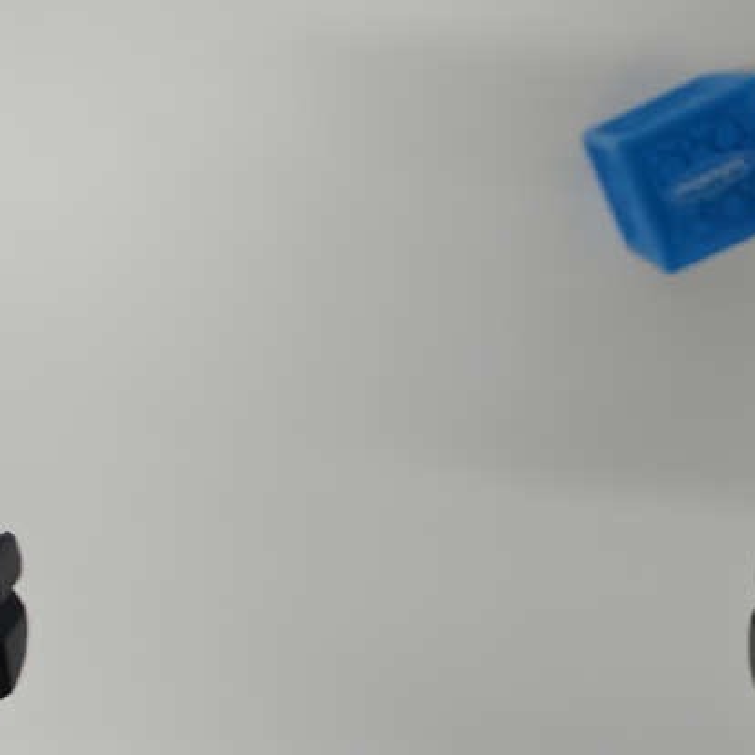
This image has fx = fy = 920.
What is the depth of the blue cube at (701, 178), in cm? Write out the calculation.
True size ≈ 6.3 cm
Edges: (664, 95), (731, 245)
Size in the image = √((731 - 664)² + (245 - 95)²) = 164 px
Distance from the camera = focal length × true size / size in the image = 920 × 6.3 / 164 = 35.3 cm
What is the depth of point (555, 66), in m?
0.368
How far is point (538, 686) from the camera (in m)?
0.436
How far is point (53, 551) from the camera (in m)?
0.409
